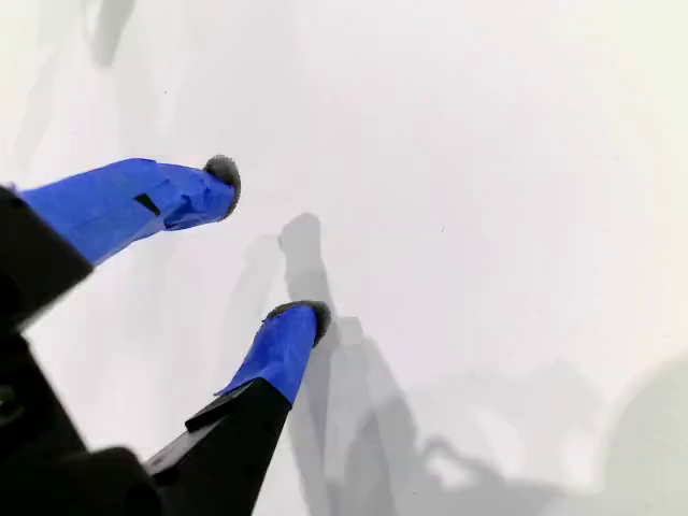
- I'm wondering how far pixel x=467, y=169 is from pixel x=432, y=53. Measure in metres.
- Pixel x=432, y=53 and pixel x=467, y=169 sit about 0.033 m from each other.
- how far between pixel x=617, y=323 and pixel x=388, y=82
Measure in metres.
- The distance from pixel x=617, y=323 to pixel x=388, y=82 is 0.085 m.
- Find the distance between pixel x=474, y=450 and the camera. Measure in metres.
- The camera is separated from pixel x=474, y=450 by 0.120 m.
- Pixel x=432, y=53 closer than 0.07 m to the lens?
- no
- In this picture, how far from the camera is pixel x=319, y=33? Measure in metres.
- The distance between the lens and pixel x=319, y=33 is 0.148 m.
- depth of pixel x=467, y=169
Measure in metres.
- The photo places pixel x=467, y=169 at a depth of 0.122 m.
